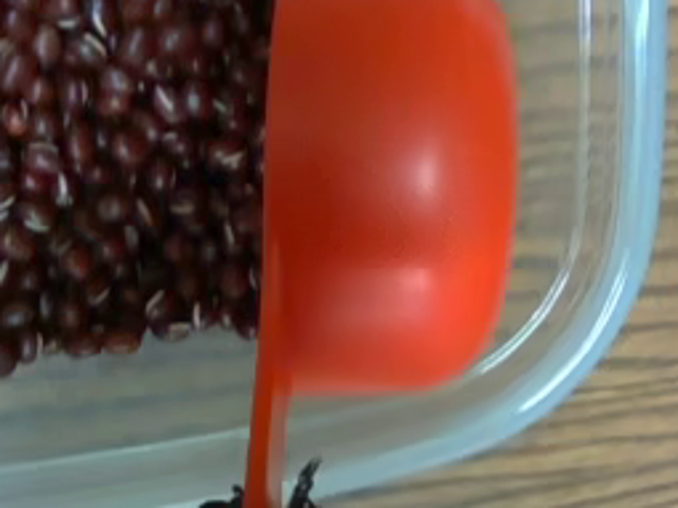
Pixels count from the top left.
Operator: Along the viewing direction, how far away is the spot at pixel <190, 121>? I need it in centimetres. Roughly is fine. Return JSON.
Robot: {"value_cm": 15}
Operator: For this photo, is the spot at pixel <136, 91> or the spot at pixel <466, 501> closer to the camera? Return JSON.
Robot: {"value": "spot at pixel <136, 91>"}
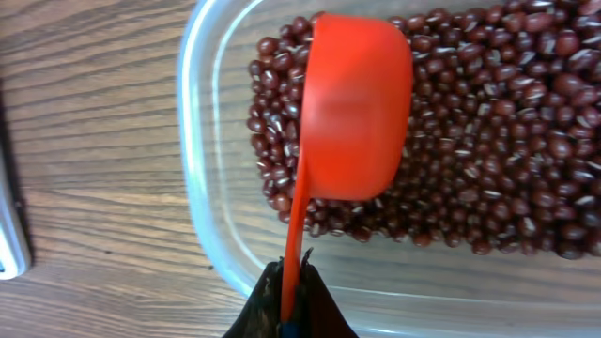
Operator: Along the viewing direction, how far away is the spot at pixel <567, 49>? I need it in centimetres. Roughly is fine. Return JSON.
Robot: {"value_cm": 10}
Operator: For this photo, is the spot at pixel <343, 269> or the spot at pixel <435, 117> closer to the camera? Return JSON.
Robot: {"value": "spot at pixel <435, 117>"}
